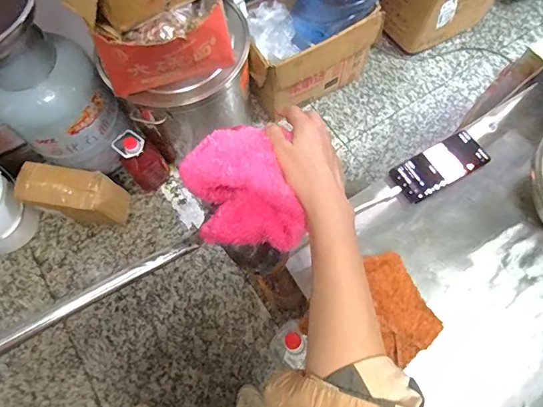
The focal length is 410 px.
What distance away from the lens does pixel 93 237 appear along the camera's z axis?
1.478 meters

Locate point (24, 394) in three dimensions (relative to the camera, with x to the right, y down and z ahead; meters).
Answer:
(-0.784, 0.606, 1.303)

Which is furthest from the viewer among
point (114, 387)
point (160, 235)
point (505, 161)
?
point (160, 235)

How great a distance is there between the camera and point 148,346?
1346 millimetres

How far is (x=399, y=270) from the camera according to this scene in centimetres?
62.9

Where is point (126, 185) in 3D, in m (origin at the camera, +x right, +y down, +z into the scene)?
(-0.543, -0.069, 1.538)

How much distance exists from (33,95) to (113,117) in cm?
23.0

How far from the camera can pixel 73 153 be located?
130.2 cm

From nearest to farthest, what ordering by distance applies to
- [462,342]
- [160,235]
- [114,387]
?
[462,342]
[114,387]
[160,235]

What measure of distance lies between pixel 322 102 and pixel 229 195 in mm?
1340

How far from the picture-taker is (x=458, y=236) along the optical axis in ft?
2.162

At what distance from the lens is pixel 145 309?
138.9cm

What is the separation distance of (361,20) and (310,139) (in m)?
1.132

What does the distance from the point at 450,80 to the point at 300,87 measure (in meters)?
0.676

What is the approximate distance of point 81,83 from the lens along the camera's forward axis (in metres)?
1.164

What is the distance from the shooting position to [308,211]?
403 mm

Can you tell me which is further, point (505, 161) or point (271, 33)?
point (271, 33)

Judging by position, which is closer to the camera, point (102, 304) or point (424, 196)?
point (424, 196)

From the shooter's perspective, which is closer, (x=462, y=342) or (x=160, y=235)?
(x=462, y=342)

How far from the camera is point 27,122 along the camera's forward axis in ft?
3.878

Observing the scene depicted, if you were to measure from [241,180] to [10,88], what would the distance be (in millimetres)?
1028

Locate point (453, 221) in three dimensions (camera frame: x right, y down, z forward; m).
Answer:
(0.298, 0.030, 0.670)

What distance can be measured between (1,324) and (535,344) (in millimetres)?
1506
